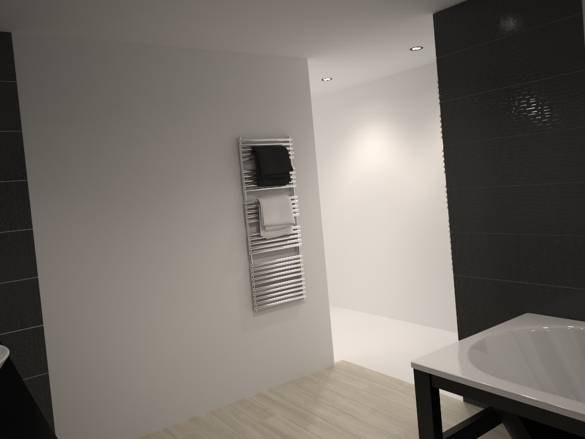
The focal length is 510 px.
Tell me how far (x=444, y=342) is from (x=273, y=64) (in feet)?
9.28

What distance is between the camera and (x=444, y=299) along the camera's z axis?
4.84m

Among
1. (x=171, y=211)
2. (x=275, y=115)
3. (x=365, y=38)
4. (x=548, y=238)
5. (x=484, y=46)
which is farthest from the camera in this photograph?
(x=275, y=115)

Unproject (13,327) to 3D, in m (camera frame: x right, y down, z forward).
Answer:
(-1.56, 0.70, 2.84)

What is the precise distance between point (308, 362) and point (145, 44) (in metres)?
2.65

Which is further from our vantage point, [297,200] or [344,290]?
[344,290]

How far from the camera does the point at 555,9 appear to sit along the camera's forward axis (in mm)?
2617

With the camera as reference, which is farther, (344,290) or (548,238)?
(344,290)

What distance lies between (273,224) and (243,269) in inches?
15.7

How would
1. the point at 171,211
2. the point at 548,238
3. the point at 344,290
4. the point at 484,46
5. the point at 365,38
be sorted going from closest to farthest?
the point at 548,238 < the point at 484,46 < the point at 171,211 < the point at 365,38 < the point at 344,290

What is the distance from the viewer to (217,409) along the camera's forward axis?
3.55 metres

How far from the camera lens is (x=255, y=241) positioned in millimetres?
3739

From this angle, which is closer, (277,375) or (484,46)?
(484,46)

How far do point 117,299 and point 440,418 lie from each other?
202 centimetres

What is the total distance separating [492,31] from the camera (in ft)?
9.55

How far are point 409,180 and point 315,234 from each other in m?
1.43

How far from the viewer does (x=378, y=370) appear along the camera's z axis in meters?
4.02

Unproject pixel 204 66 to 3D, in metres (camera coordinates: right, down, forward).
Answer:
(-0.62, -0.96, 3.57)

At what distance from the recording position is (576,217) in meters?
2.63

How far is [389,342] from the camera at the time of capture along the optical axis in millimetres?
4658

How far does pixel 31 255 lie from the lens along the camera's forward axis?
290 cm

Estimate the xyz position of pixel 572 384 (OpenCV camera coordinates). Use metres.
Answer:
(1.39, 0.90, 2.52)

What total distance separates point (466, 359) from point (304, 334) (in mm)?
1923
